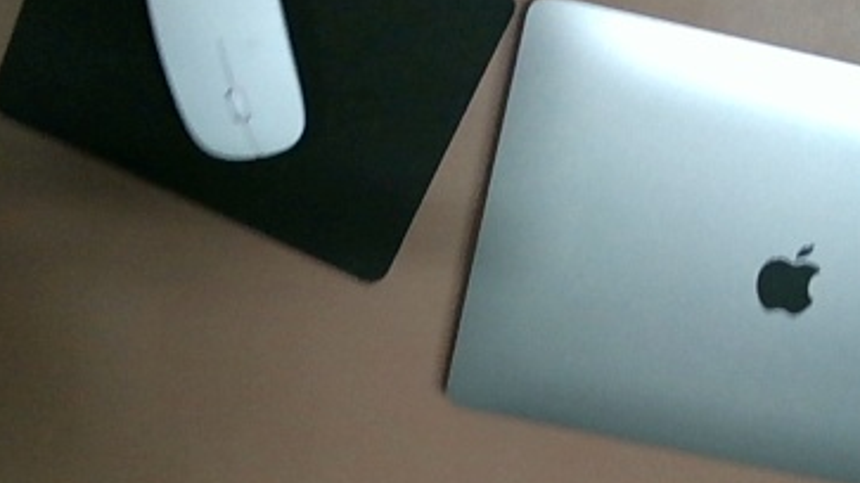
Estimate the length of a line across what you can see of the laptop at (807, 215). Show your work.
True span ≈ 21.0 cm
Edge pixels: (754, 463), (840, 63)
Apparent span = sqrt((840 - 754)^2 + (463 - 63)^2) = 409 px
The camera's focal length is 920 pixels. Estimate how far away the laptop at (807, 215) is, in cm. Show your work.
Depth = focal length * true span / apparent span = 920 * 21.0 / 409 = 47.2 cm
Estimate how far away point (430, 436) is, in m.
0.488
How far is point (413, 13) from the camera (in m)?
0.425
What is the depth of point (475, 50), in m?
0.430
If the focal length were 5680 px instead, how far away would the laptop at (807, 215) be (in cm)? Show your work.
Depth = focal length * true span / apparent span = 5680 * 21.0 / 409 = 291.6 cm
